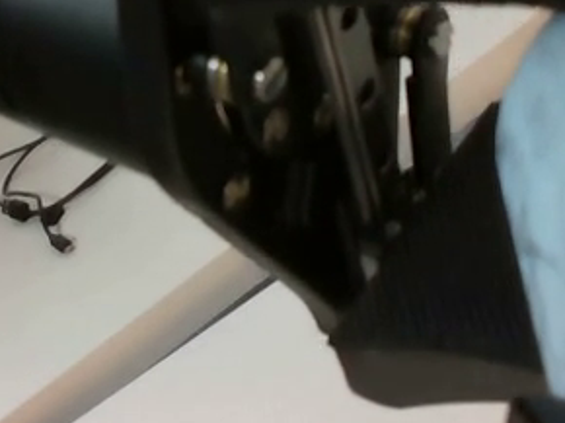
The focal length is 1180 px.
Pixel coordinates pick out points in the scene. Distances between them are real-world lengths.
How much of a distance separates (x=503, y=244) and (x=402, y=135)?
3.9cm

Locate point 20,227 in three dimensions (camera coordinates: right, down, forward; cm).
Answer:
(-19.3, 1.2, 85.9)

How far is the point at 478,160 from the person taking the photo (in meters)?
0.199

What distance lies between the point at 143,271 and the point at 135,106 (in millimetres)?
564

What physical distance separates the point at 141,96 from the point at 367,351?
5.6 cm

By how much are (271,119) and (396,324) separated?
3.7 cm

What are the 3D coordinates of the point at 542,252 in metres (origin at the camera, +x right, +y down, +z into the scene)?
(0.030, 0.005, 0.142)

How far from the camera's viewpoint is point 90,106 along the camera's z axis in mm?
185

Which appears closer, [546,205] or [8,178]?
[546,205]

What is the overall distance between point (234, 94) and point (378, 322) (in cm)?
4.5

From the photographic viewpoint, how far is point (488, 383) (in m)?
0.185

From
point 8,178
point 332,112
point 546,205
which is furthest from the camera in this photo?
point 8,178

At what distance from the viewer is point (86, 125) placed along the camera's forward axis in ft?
0.620

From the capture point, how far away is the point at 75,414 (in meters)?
0.700

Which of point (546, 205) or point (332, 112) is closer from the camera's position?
point (546, 205)

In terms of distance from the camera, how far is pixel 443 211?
196 millimetres

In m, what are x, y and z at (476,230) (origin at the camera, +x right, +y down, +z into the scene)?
(0.030, 0.003, 0.191)

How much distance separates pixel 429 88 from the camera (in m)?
0.206

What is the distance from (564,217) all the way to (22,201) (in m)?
0.779

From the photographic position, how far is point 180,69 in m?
0.168

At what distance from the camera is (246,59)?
0.172m

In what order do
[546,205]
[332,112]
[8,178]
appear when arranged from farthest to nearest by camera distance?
1. [8,178]
2. [332,112]
3. [546,205]
